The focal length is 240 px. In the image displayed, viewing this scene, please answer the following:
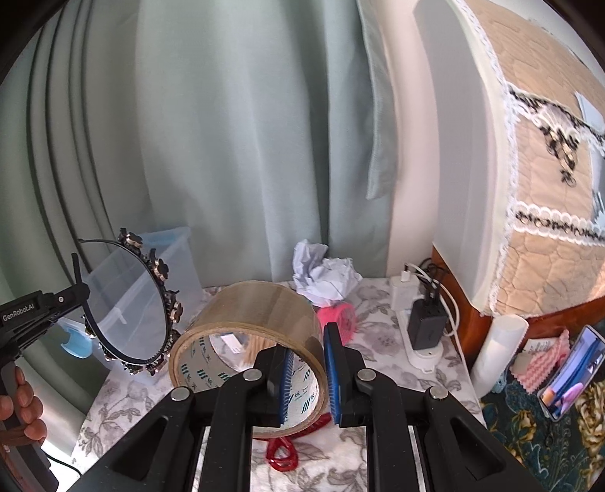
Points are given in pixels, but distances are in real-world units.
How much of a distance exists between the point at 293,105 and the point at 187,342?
33.0 centimetres

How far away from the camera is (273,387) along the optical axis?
69 mm

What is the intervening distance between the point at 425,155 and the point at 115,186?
0.640m

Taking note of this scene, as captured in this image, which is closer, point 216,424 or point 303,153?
point 216,424

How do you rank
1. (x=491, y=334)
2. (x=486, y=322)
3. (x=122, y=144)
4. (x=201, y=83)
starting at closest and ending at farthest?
1. (x=491, y=334)
2. (x=486, y=322)
3. (x=201, y=83)
4. (x=122, y=144)

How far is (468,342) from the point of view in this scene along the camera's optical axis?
0.873 feet

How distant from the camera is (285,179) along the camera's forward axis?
1.207ft

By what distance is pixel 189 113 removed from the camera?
32.9 cm

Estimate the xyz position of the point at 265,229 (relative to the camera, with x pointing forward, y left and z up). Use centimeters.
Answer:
(43.0, 6.6, 3.0)

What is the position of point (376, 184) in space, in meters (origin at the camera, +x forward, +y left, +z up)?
(0.332, -0.108, 0.091)

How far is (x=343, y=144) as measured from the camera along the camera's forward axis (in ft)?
1.092

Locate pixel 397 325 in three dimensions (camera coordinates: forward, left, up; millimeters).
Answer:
(364, -161, -132)

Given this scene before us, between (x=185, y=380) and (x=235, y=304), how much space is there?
51mm

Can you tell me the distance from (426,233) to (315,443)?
0.427 m

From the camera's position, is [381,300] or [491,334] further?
[381,300]

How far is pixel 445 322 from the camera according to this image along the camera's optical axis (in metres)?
0.254

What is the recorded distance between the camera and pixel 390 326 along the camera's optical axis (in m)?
0.365

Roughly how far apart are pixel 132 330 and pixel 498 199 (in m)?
0.522

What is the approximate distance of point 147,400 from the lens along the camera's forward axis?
0.270 metres

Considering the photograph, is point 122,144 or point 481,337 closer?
point 481,337

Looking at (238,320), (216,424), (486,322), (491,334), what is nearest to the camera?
(216,424)

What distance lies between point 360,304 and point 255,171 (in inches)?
12.21

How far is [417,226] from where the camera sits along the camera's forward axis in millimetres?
443
